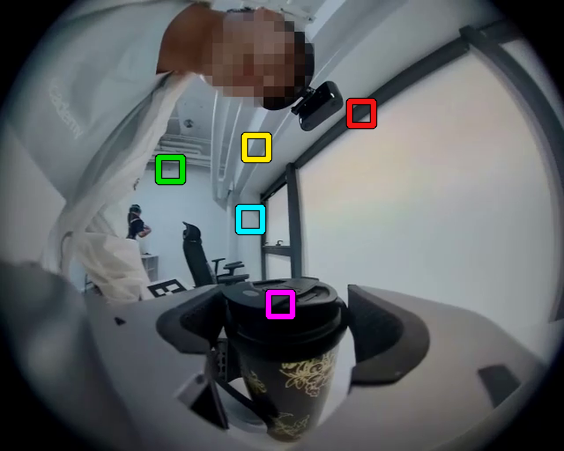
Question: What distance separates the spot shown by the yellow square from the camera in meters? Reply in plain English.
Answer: In camera coordinates, the spot shown by the yellow square has a depth of 1.38 m.

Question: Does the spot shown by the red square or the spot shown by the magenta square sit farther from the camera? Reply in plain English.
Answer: Of the spot shown by the red square and the spot shown by the magenta square, the one with the larger depth is the spot shown by the red square.

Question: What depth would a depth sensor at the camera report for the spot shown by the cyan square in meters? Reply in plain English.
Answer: The spot shown by the cyan square appears at a camera distance of 2.08 m.

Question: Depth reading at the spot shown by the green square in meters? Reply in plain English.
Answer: The distance from the camera to the spot shown by the green square comes out to 2.20 m.

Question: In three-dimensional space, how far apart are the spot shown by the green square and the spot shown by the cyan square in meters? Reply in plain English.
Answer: The direct distance between the spot shown by the green square and the spot shown by the cyan square works out to 2.14 m.

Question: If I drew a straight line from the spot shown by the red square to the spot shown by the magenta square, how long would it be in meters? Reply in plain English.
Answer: The real-world distance between the spot shown by the red square and the spot shown by the magenta square is approximately 1.08 m.

